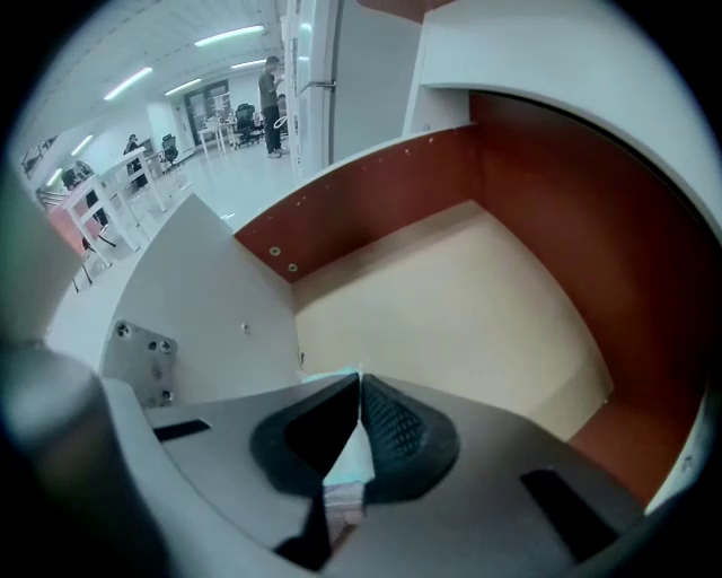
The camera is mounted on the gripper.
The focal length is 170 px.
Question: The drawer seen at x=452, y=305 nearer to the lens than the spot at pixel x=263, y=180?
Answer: Yes

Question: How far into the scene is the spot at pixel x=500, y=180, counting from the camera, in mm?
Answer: Approximately 137 millimetres

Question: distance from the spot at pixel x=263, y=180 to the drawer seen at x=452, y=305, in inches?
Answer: Approximately 91.1 inches

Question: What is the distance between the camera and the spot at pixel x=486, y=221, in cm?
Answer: Approximately 16.9 centimetres

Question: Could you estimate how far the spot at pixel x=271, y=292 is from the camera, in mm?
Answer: Approximately 176 millimetres

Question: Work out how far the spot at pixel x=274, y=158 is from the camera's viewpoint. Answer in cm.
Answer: Approximately 209.8 centimetres

